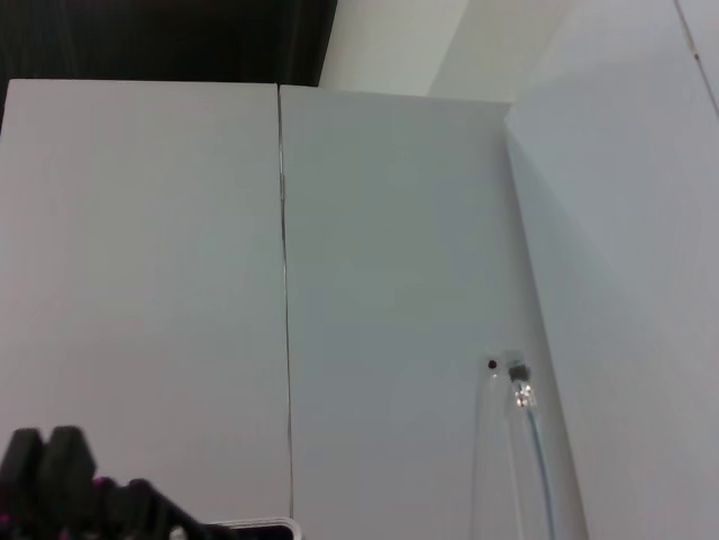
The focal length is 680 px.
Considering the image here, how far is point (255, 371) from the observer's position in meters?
0.860

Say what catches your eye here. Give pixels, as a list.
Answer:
- clear glasses [522,440]

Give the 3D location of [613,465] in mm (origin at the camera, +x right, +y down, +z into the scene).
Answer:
(279, 218, 775)

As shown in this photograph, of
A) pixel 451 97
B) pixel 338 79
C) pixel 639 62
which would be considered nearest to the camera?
pixel 639 62

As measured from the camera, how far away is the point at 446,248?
0.990 metres

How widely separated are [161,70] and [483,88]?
98.47 inches

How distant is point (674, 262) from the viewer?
67.3 cm

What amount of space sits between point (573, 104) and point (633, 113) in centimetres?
13.5

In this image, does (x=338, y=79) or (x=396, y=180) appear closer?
(x=396, y=180)

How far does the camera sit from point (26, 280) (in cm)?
85.7

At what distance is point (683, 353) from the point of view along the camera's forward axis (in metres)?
0.660

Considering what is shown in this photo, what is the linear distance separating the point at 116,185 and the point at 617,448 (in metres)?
0.718

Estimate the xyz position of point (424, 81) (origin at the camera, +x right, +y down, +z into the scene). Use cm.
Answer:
(15.1, -50.4, 180.8)

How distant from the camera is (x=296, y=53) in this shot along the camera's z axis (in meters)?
3.300

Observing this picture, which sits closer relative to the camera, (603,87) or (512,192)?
(603,87)

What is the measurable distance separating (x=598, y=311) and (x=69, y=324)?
2.101 feet

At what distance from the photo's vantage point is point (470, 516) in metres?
0.829

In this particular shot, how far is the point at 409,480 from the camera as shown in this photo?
2.739 ft
